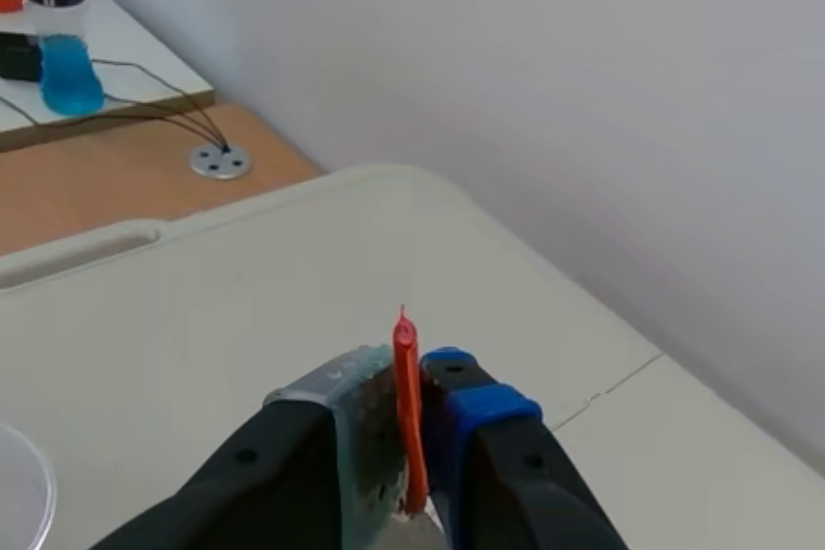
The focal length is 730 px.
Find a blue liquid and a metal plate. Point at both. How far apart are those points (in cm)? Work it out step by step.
Blue liquid: pixel (71, 92), depth ≈ 87.5 cm
Metal plate: pixel (213, 163), depth ≈ 89.2 cm
Gap in the image plane ≈ 18.7 cm
Depth gap = 89.2 - 87.5 = 1.7 cm
Distance = √(gap in the image plane² + depth gap²) = √(18.7² + 1.7²) = 18.8 cm
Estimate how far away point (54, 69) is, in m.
0.86
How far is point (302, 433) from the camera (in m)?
0.09
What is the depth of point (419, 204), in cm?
55.7
